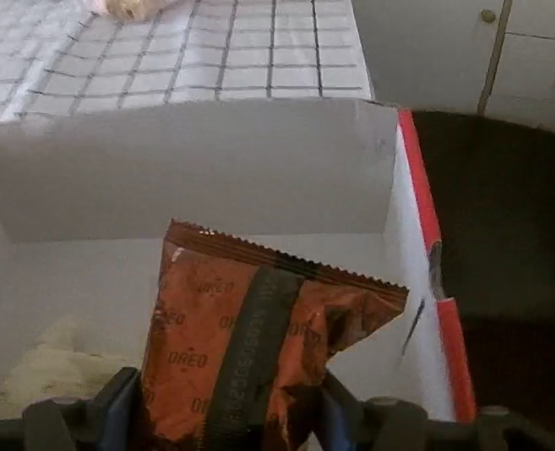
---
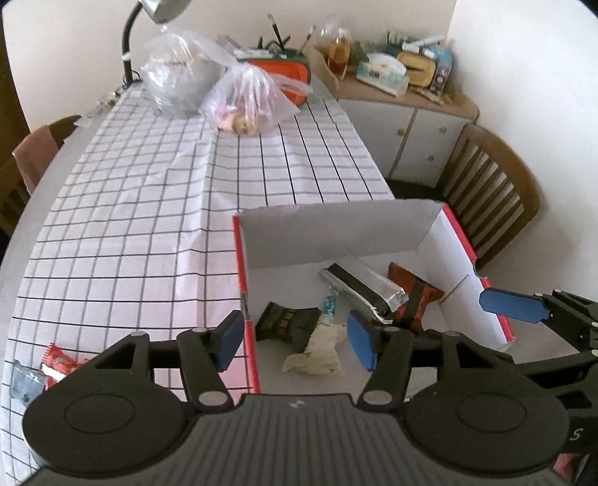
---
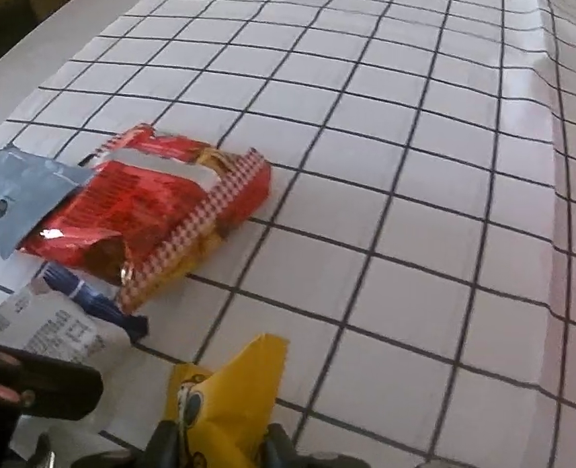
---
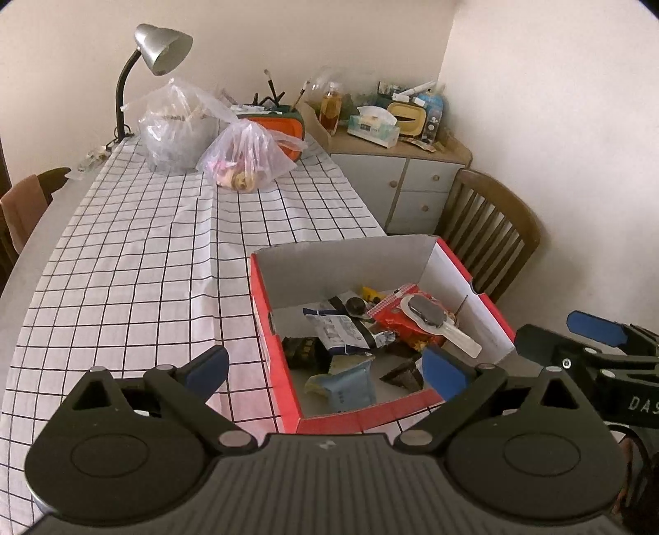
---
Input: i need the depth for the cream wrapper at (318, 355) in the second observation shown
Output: 27.0 centimeters
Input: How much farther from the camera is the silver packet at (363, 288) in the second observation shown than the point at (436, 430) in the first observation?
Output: 23.5 centimeters
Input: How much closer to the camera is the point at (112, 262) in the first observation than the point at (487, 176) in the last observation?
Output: 62.5 centimeters
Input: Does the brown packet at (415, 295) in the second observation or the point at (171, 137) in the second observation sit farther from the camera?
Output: The point at (171, 137) in the second observation
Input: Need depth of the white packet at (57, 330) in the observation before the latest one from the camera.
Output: 16.4 centimeters
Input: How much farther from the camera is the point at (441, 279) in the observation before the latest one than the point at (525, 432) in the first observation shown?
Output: 12.7 centimeters
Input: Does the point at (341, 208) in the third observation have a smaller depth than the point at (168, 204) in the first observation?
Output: Yes
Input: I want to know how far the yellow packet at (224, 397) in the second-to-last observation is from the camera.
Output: 12.7 centimeters
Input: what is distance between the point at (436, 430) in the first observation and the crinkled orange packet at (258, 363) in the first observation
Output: 4.5 centimeters
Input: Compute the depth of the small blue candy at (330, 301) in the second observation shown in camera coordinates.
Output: 33.7 centimeters
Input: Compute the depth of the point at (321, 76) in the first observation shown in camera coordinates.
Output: 46.4 centimeters
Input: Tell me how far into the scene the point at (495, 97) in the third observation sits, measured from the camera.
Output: 28.9 centimeters
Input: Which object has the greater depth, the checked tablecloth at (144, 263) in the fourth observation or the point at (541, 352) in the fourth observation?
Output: The checked tablecloth at (144, 263) in the fourth observation
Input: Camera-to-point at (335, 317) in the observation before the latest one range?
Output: 19.4 centimeters
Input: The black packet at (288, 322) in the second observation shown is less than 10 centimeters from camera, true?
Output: No
